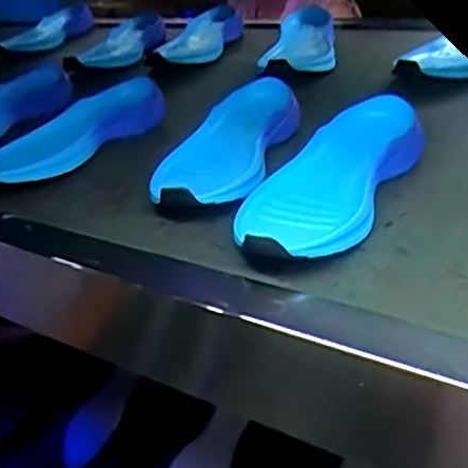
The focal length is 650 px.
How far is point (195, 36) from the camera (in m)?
1.034
